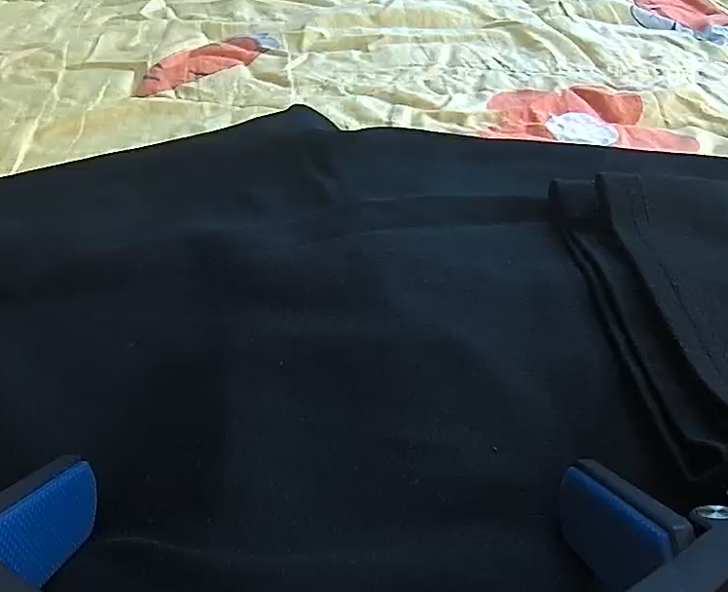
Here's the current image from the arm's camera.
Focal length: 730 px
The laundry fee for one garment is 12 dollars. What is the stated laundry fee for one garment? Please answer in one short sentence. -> The laundry fee for one garment is 12 dollars.
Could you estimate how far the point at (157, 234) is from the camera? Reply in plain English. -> The point at (157, 234) is at a depth of 21.4 cm.
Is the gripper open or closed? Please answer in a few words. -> The gripper is open.
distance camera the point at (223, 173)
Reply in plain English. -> The picture puts the point at (223, 173) at a depth of 24.2 cm.
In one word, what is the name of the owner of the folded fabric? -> Unknown
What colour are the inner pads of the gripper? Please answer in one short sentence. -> The inner pads of the gripper are blue.
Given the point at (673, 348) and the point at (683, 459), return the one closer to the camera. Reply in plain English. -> In the depth comparison of the point at (673, 348) and the point at (683, 459), the closer one is the point at (683, 459).
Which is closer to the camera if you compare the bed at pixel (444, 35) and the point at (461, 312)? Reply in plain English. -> Of the two, the bed at pixel (444, 35) and the point at (461, 312), the one nearest the camera is the point at (461, 312).
